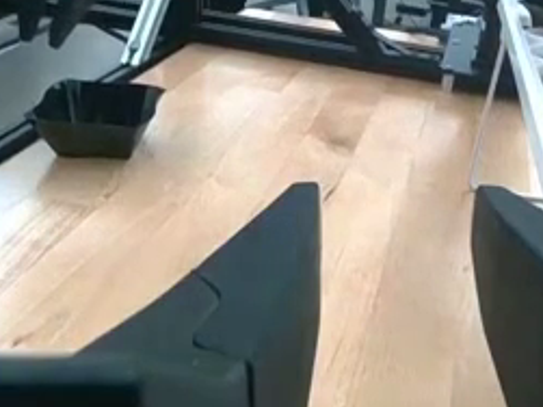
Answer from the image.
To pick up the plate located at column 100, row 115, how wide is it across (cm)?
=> To grasp the plate located at column 100, row 115, the gripper must open about 8.3cm.
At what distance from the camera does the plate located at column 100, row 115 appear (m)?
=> From where the picture was taken, the plate located at column 100, row 115 is about 0.547m away.
